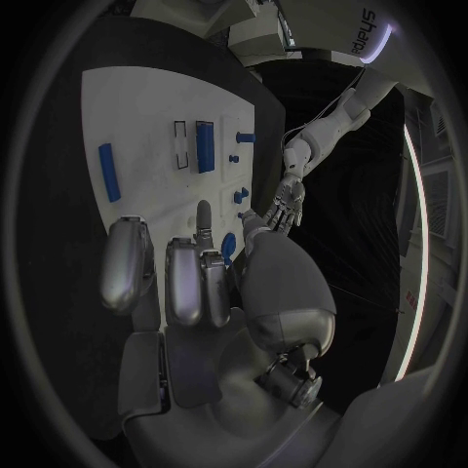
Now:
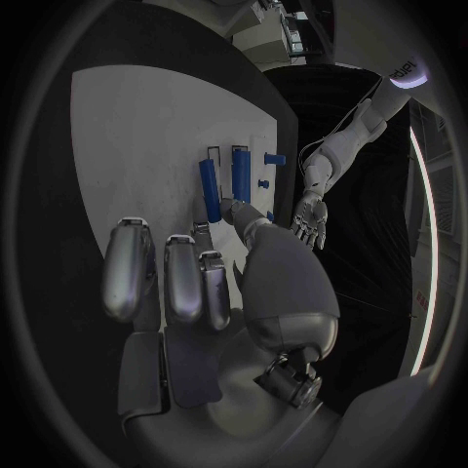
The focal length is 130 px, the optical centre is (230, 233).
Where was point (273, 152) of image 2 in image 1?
[247, 132]
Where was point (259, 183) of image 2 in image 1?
[230, 158]
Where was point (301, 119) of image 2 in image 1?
[293, 111]
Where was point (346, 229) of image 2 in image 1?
[333, 220]
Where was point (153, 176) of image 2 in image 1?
[133, 142]
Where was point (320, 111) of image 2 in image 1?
[312, 105]
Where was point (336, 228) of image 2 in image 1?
[323, 218]
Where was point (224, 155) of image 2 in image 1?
[191, 129]
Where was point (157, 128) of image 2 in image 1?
[137, 109]
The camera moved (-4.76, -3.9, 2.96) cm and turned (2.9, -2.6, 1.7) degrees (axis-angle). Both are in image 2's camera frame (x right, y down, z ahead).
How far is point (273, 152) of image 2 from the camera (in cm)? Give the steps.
In image 1: (247, 132)
Lens distortion: too large to triangulate
Depth: about 29.6 cm
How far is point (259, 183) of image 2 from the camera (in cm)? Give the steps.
In image 1: (230, 158)
Lens distortion: too large to triangulate
Depth: about 24.6 cm
